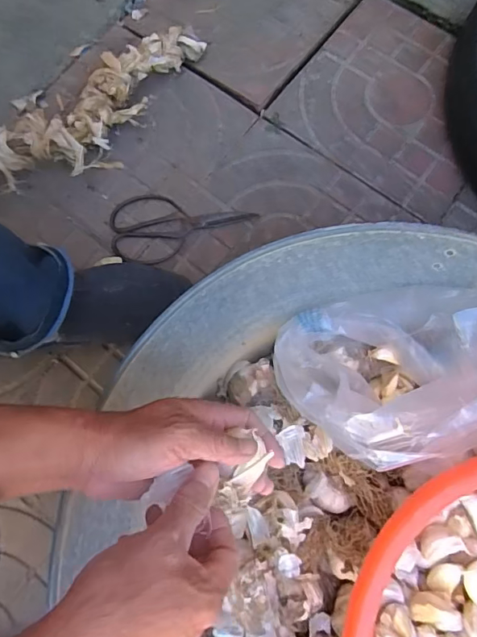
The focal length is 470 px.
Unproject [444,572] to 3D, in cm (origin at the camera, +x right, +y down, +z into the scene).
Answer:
(19.4, 23.6, 48.4)

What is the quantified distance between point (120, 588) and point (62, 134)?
1.732 feet

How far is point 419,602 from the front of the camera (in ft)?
1.564

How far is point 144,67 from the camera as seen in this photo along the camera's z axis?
2.059ft

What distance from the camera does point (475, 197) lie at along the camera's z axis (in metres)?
0.658

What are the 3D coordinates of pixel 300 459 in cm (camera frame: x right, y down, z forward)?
(6.5, 14.7, 52.8)

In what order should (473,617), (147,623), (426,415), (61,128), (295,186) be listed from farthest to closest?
(295,186) > (61,128) > (473,617) > (426,415) > (147,623)

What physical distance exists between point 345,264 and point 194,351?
7.30 inches

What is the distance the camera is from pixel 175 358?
0.496 m

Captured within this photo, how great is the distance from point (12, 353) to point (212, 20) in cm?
60.0

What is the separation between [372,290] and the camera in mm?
533

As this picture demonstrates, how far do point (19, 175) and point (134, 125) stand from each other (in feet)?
0.596

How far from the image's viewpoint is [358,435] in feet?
1.384

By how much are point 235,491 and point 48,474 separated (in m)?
0.134

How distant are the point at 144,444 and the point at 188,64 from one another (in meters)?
0.595

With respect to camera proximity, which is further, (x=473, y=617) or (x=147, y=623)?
(x=473, y=617)

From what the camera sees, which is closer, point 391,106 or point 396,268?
point 396,268

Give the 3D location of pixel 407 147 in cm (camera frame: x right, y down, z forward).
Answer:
(24.7, -25.0, 67.0)

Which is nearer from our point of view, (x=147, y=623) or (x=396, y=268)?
(x=147, y=623)

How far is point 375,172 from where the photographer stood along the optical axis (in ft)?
2.177

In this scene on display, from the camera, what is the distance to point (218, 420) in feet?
1.240

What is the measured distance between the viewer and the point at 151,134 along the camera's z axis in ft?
2.227

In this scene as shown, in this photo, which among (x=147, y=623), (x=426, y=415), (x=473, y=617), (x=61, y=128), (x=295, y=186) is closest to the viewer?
(x=147, y=623)
